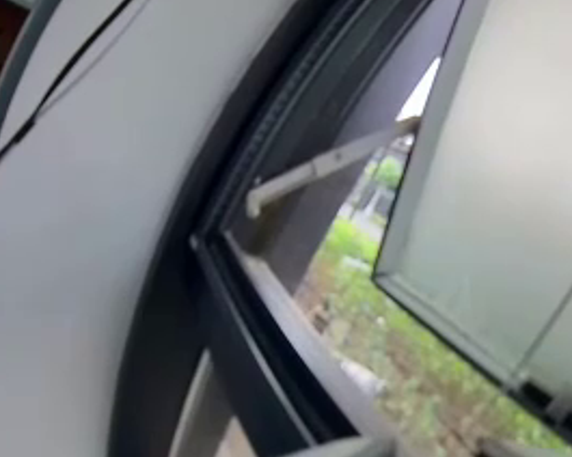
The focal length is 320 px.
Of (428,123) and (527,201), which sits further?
(428,123)

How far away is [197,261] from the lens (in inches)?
16.95

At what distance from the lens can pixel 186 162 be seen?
0.48 m

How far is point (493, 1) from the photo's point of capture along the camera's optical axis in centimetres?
41.9

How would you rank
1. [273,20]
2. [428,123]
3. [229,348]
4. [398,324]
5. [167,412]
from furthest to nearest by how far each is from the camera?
[398,324] > [167,412] > [428,123] > [273,20] > [229,348]

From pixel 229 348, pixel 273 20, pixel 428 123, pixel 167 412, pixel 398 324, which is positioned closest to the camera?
pixel 229 348

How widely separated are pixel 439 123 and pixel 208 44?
0.36 metres

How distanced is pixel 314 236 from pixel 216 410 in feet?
1.33

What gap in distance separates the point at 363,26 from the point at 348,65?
0.185 ft

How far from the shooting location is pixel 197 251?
1.436ft

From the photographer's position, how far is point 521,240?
357 mm

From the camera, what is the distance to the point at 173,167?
1.569 feet

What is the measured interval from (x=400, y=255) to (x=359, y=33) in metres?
0.37

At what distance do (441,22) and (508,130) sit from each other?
24.8 cm

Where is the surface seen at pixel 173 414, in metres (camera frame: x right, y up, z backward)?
(-0.232, -0.332, -0.585)

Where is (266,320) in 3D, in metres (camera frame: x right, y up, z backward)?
(-0.020, -0.080, -0.295)

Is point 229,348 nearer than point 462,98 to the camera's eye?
Yes

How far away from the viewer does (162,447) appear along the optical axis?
0.60 meters

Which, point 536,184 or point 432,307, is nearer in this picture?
point 536,184

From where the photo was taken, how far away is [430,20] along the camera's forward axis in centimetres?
47.8

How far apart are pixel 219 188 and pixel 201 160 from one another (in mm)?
52

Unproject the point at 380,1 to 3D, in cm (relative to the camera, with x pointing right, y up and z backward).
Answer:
(10.2, 31.5, -40.1)

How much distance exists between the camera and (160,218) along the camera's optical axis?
1.630ft
